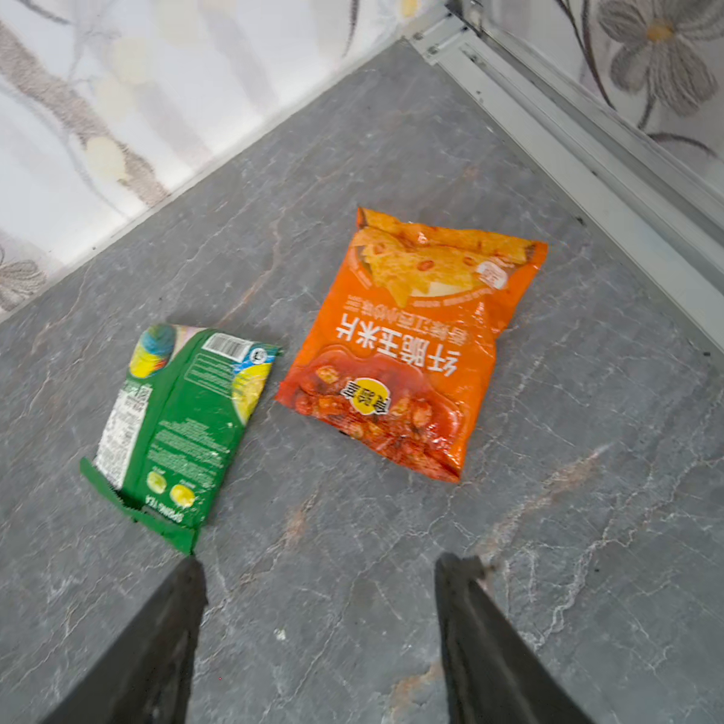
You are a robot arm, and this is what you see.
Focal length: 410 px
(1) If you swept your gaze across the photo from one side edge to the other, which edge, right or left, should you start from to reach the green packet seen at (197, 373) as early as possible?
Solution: left
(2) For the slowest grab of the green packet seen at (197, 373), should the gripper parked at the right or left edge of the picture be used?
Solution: right
